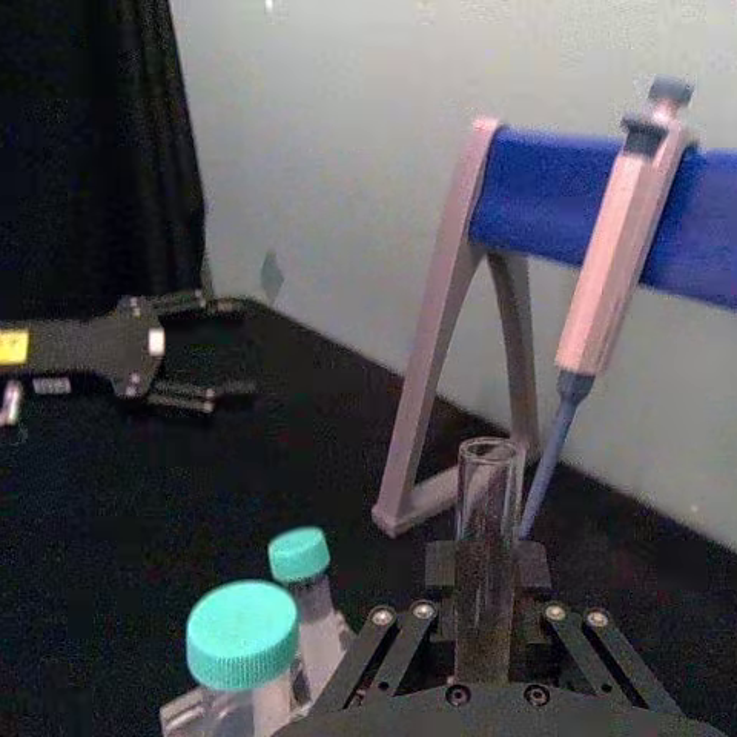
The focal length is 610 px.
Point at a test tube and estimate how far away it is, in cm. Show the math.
Location: (489, 518)
Edge pixels: (456, 558), (515, 562)
Apparent size = √((515 - 456)² + (562 - 558)²) = 59 px
Physical size ≈ 1.4 cm
Distance from the camera = focal length × physical size / apparent size = 610 × 1.4 / 59 = 14.5 cm
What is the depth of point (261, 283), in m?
0.873
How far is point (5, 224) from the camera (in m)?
0.823
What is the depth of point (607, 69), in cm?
41.1
